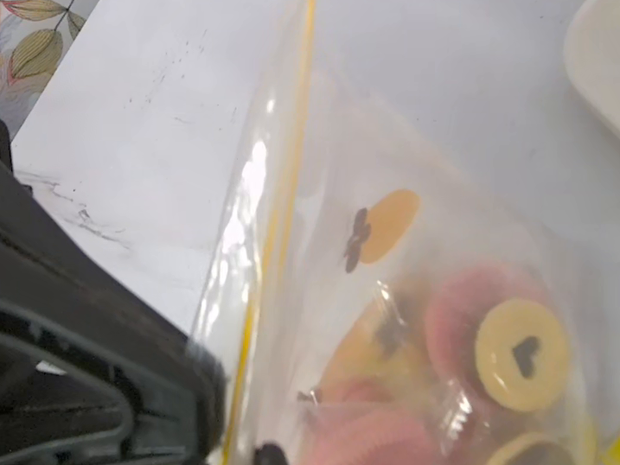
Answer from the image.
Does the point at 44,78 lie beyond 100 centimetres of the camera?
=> No
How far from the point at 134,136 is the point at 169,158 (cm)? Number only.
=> 5.1
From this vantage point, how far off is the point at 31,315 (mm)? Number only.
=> 92
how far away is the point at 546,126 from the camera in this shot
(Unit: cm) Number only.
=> 26.0
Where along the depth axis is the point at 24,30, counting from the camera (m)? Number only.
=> 0.547
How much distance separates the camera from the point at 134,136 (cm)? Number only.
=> 42.8
